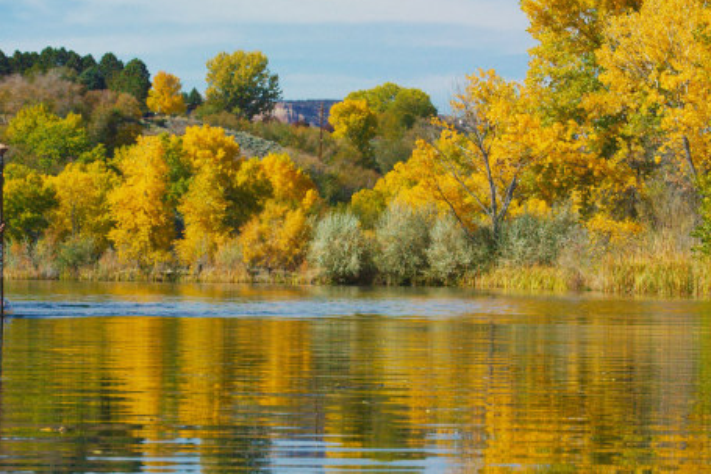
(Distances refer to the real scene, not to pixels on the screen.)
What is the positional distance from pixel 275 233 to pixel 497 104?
10.4 meters

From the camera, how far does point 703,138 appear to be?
50857 millimetres

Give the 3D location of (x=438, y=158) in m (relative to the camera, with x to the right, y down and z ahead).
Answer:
(3.10, -2.92, 57.81)

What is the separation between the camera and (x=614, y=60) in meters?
52.2

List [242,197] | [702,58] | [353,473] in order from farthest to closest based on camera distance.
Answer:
[242,197] → [702,58] → [353,473]

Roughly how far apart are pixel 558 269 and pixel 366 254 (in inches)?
417

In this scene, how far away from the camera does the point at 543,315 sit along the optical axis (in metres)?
25.9

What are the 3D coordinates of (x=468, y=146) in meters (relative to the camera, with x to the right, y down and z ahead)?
(4.15, -3.35, 57.13)

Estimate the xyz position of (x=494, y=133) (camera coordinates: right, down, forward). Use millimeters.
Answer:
(5205, -3859, 57955)

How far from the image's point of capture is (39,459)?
6368mm

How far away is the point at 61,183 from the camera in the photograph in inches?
2824

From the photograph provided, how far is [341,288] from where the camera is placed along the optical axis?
48.1 meters

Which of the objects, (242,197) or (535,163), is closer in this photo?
(535,163)

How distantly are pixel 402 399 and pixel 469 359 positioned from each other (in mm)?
4179

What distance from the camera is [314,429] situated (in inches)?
309

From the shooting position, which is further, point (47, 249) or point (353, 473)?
point (47, 249)

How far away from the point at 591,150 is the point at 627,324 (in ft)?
113

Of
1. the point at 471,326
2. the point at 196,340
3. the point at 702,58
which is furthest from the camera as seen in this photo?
the point at 702,58

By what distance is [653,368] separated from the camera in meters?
12.8

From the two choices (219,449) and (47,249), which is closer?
(219,449)

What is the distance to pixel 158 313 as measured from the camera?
23999 millimetres

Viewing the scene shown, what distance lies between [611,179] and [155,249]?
2183cm

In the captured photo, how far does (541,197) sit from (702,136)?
725 cm
